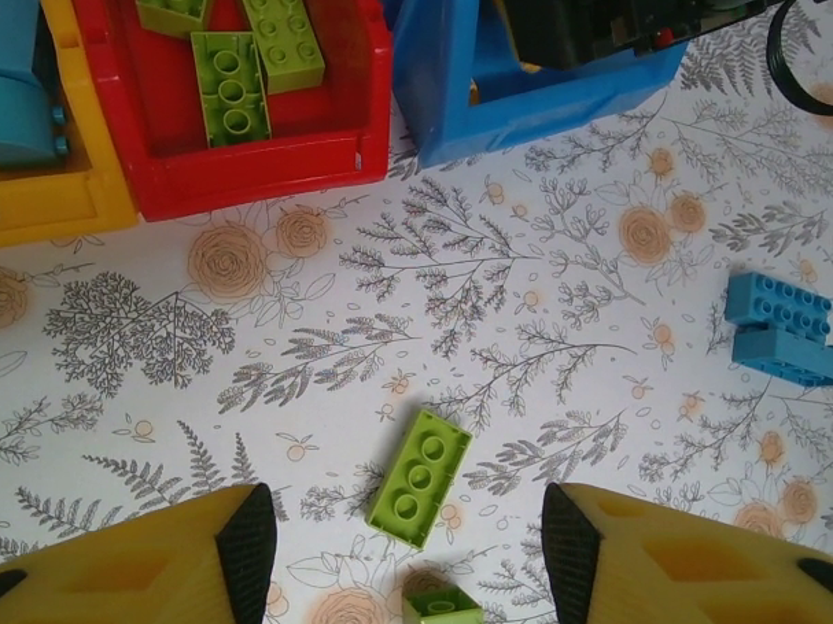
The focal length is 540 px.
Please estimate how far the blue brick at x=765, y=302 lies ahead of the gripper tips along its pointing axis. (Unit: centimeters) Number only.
23.8
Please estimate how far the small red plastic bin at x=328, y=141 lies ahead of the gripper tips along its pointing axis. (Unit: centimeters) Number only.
19.5
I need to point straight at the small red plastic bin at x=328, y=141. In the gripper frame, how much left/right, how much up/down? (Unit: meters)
left: 0.036 / up: 0.034
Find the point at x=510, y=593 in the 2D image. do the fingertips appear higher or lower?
higher
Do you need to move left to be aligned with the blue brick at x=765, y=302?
no
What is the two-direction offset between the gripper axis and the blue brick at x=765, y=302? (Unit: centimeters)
right: 23.1 / down: 6.9
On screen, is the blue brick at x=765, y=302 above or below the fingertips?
above
